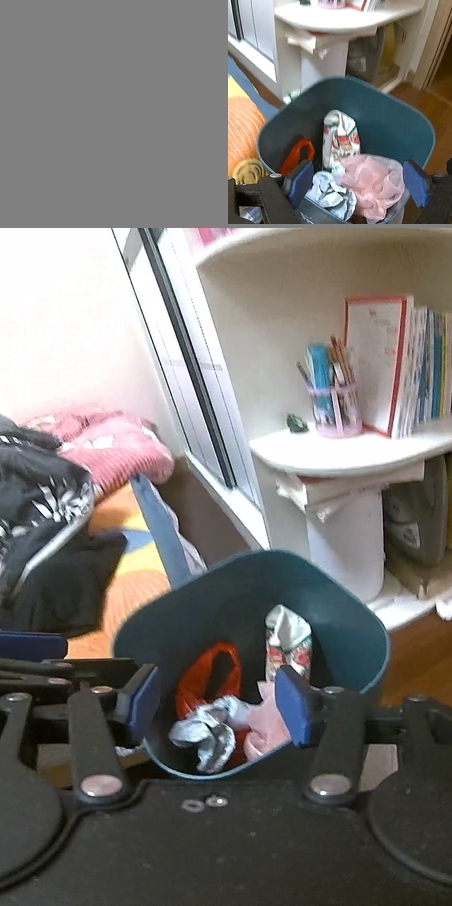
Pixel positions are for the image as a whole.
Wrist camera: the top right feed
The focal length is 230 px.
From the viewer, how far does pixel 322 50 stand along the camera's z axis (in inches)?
27.13

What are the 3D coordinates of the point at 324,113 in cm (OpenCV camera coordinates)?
(-3.0, 0.3, 44.0)

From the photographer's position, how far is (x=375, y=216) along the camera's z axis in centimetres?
34.2

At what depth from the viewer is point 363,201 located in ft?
1.116

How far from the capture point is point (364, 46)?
2.891 ft

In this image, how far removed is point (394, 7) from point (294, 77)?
48.4 cm

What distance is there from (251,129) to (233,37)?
39.87 inches

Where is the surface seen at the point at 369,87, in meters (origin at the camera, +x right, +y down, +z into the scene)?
(0.050, -0.043, 0.379)

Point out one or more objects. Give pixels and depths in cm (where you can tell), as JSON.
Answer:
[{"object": "pink mesh wad", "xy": [376, 183]}, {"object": "crumpled white-grey paper", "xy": [330, 193], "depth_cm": 30.9}, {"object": "teal trash bin", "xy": [390, 108], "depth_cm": 37.6}, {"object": "red plastic bag", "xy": [297, 153], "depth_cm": 40.9}, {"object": "printed white carton", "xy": [340, 139], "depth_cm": 41.4}]

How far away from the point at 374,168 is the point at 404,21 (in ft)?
2.501

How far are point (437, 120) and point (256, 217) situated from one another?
2.820ft

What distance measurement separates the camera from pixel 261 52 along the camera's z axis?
1.038 m

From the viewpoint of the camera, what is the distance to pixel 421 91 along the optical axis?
3.607 ft

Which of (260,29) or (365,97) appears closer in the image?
(365,97)

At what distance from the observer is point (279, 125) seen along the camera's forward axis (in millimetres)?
338

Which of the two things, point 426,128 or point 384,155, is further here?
point 384,155

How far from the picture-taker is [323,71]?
2.667ft

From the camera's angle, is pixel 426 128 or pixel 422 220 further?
pixel 426 128
